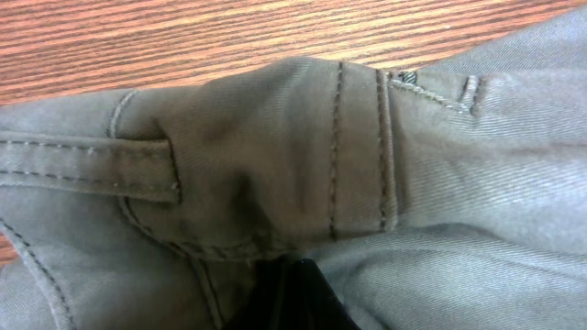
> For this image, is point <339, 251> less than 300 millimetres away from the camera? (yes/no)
Yes.
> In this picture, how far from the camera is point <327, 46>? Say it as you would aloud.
One hundred thirteen millimetres.
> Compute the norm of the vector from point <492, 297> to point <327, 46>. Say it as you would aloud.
One hundred nine millimetres.
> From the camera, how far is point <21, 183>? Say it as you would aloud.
One hundred millimetres.
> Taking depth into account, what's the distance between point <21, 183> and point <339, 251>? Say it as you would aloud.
One hundred eleven millimetres.
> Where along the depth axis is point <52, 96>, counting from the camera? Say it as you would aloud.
One hundred nine millimetres.
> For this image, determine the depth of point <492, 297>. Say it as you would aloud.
One hundred five millimetres.
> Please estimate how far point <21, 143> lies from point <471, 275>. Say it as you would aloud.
One hundred sixty-three millimetres.
